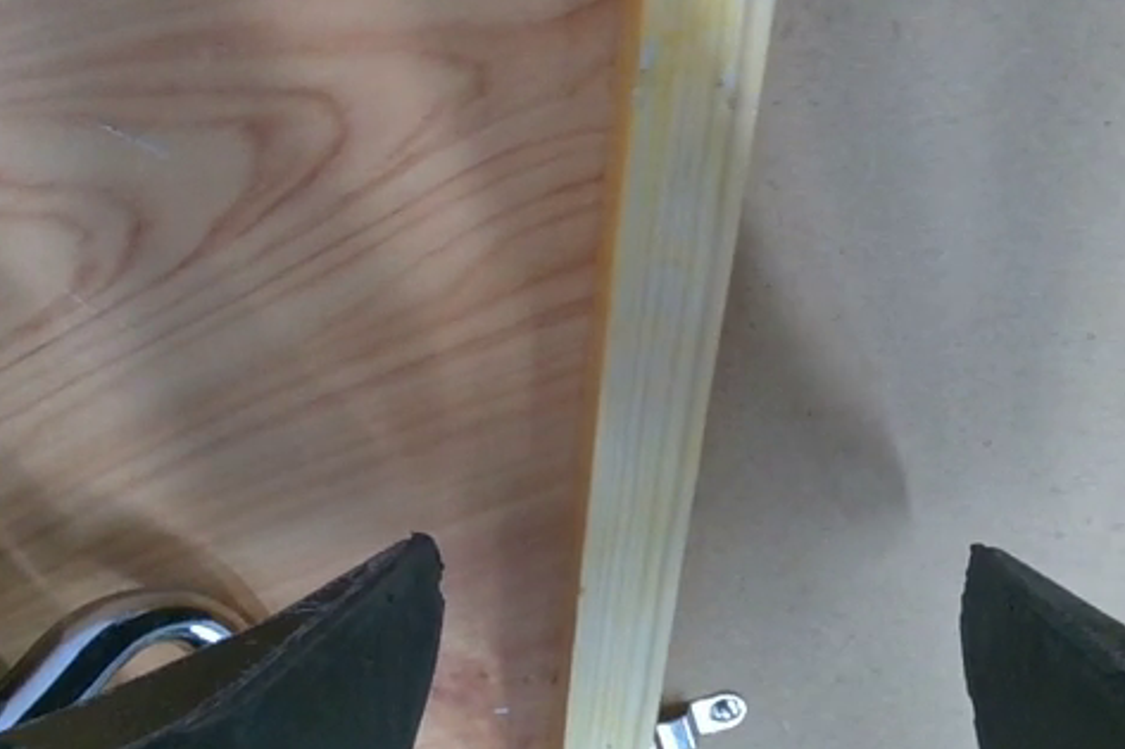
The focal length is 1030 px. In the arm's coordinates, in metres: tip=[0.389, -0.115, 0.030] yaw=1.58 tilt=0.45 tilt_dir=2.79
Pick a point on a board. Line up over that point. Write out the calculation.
Board: pixel (143, 131)
Spot straight below the gripper: (689, 539)
Gap right in the picture ≈ -0.066 m
Gap up in the picture ≈ 0.060 m
Picture right, in the arm's axes = (cos(yaw), sin(yaw)) = (cos(1.58), sin(1.58)) = (-0.009, 1.000)
Picture up, in the arm's axes = (-sin(yaw), cos(yaw)) = (-1.000, -0.009)
Move = gap right * picture right + gap up * picture up = -0.066 * (-0.009, 1.000) + 0.060 * (-1.000, -0.009) = (-0.059, -0.067) m
Goal = tip + move = (0.389, -0.115) + (-0.059, -0.067) = (0.330, -0.182) m
Length of the move = sqrt((-0.059)^2 + (-0.067)^2) = 0.089 m
Lined up already (within 0.02 m)? 0.089 >= 0.02, so no
